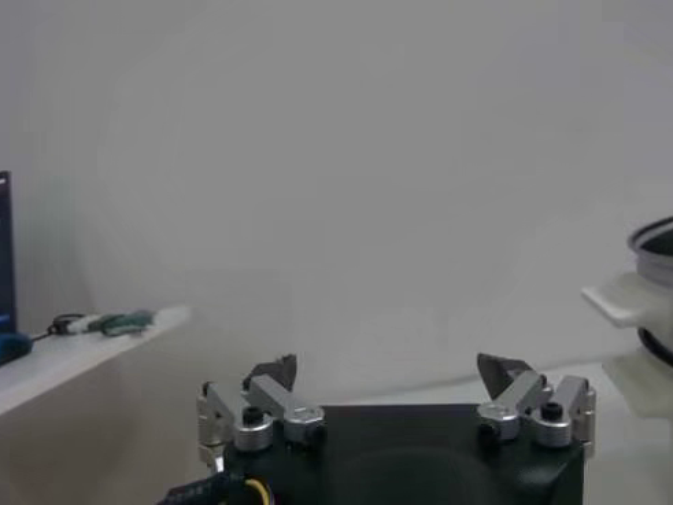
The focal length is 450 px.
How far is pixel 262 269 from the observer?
2.322ft

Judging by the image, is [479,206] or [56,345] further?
[479,206]

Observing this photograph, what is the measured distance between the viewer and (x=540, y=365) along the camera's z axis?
643 mm

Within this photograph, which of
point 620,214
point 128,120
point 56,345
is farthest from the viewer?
point 128,120

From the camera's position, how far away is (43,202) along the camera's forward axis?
2.515 feet

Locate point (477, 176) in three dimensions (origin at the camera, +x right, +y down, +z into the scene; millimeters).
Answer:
(199, -107, 622)

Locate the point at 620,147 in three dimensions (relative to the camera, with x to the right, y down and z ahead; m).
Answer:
(0.381, -0.141, 0.579)

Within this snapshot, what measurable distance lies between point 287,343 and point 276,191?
23.8 centimetres

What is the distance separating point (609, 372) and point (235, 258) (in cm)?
54.1

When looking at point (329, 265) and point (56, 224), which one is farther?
point (56, 224)

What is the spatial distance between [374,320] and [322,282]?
0.10 meters

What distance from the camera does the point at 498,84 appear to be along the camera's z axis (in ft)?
1.97

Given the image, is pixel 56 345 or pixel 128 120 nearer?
pixel 56 345

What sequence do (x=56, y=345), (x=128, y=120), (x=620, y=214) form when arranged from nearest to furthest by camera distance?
(x=56, y=345) < (x=620, y=214) < (x=128, y=120)

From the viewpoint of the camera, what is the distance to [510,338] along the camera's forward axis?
25.46 inches

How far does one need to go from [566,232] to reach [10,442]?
1.02m

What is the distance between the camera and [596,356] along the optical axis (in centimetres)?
62.2

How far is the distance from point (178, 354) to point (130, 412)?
0.482 feet

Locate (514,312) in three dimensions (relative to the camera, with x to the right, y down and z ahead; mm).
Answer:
(260, 87, 639)

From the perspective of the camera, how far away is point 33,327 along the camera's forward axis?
800 millimetres

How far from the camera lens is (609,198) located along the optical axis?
59.1cm

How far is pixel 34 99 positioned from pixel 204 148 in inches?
11.70

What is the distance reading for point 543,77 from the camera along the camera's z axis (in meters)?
0.59
